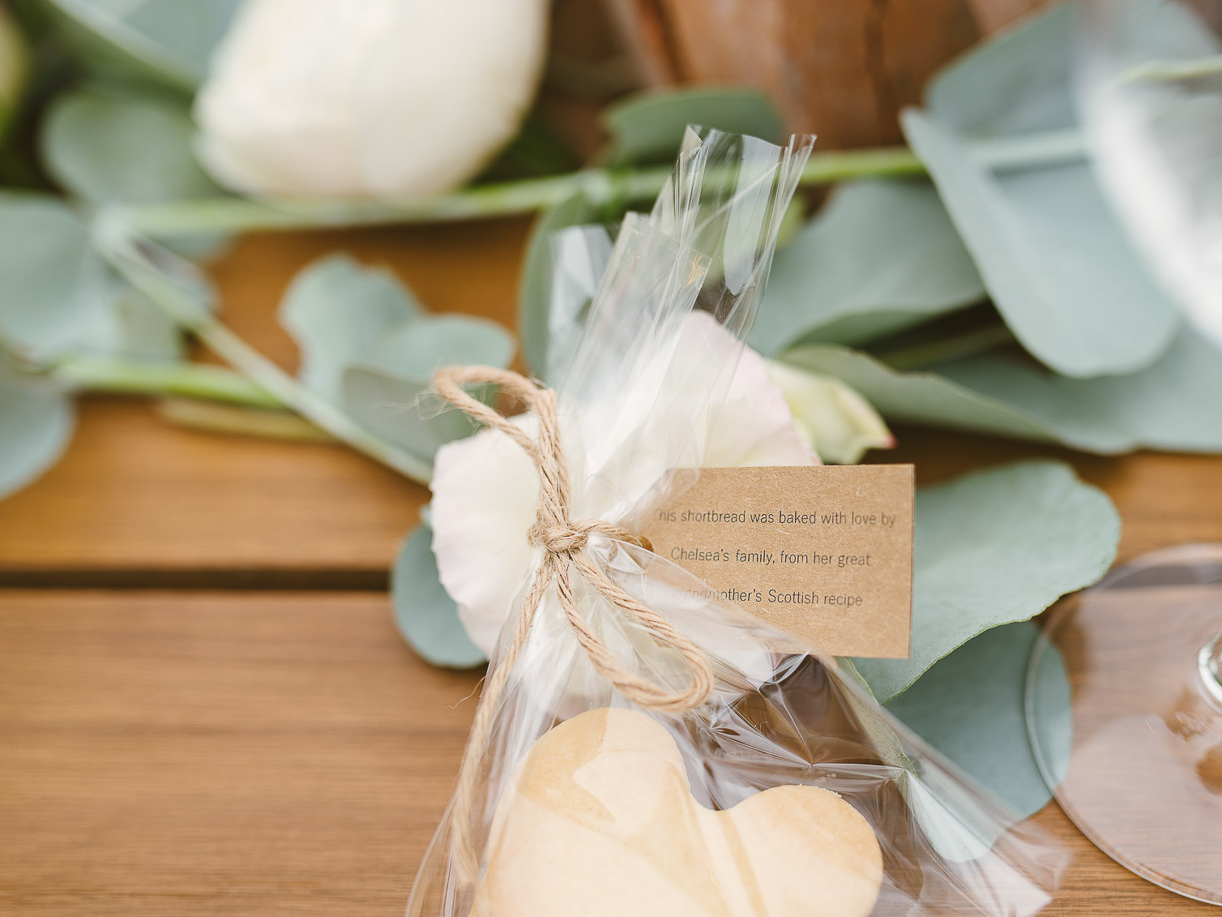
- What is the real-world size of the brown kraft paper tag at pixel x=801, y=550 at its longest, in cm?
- 4.0 cm
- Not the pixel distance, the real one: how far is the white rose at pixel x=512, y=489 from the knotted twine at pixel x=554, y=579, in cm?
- 1.7 cm
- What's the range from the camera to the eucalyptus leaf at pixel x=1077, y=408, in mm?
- 262 mm
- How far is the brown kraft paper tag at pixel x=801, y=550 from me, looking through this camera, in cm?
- 19.5 cm
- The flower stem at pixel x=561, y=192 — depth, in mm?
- 310 mm
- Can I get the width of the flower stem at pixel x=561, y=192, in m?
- 0.006 m
